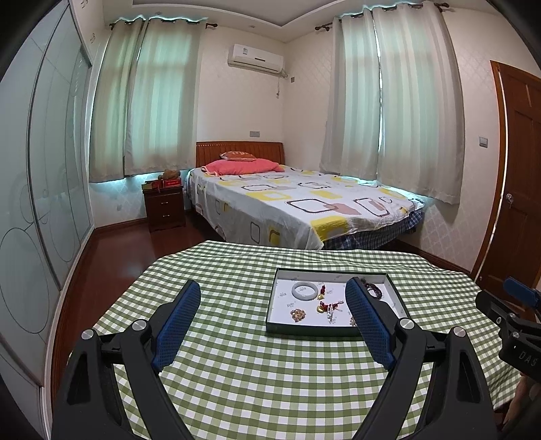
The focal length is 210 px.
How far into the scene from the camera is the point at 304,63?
7.685 ft

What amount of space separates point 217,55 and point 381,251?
10.117 feet

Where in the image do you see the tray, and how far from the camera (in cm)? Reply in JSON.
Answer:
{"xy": [313, 330], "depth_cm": 37.6}

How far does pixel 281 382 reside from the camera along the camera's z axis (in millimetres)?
283

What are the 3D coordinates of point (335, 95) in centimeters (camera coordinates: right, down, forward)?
(73.9, -153.4, 201.7)

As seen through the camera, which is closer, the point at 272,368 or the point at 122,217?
the point at 272,368

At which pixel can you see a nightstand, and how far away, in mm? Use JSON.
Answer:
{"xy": [164, 205], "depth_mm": 2049}

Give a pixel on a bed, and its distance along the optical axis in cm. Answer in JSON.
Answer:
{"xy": [298, 203], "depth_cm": 109.1}

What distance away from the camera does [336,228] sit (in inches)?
35.00

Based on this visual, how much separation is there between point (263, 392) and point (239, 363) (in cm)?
7.7

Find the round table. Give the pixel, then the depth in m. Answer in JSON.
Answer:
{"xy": [237, 372], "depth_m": 0.297}

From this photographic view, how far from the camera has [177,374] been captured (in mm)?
272

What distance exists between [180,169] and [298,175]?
4.647ft

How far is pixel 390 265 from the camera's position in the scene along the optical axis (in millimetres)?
677

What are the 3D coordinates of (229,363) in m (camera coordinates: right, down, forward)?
(-0.081, 0.253, 0.314)

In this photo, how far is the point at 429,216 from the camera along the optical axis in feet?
5.040

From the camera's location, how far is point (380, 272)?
545 millimetres

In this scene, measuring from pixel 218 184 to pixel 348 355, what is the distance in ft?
5.082

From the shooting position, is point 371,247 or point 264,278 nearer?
point 264,278

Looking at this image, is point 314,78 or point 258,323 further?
point 314,78

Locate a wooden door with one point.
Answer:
(517, 190)

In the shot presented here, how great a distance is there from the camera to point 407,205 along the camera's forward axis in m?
1.440

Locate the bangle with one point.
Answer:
[305, 290]
